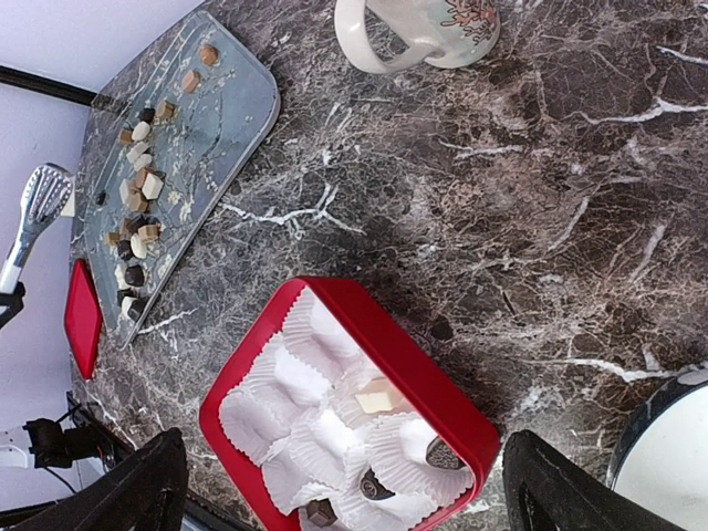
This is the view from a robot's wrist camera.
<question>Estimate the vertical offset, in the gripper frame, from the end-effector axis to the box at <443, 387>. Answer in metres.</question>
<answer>It's 0.080 m down.</answer>
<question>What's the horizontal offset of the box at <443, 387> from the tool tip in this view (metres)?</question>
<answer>From here, 0.062 m right.</answer>
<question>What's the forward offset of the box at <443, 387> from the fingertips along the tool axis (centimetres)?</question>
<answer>Something like 10.9 cm.</answer>
